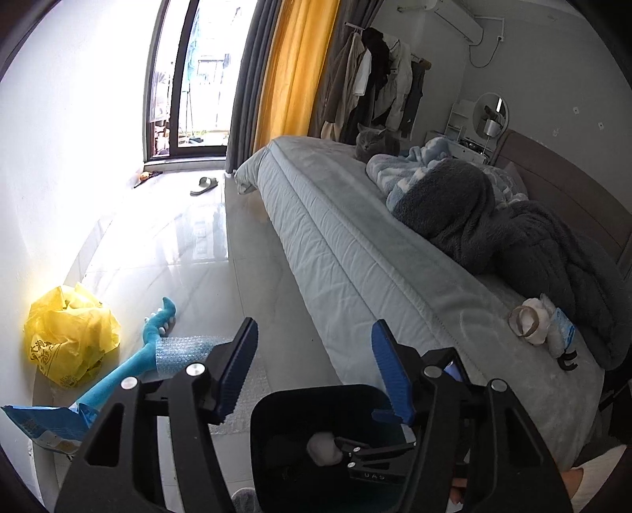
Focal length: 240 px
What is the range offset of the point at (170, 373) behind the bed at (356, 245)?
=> around 2.7 inches
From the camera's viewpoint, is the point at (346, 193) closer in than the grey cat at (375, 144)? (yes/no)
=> yes
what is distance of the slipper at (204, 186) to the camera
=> around 56.2 inches
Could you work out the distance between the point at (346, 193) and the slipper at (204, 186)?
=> around 48.7 inches
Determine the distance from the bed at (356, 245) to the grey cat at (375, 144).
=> around 22.5 inches
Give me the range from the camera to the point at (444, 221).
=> around 15.0 inches
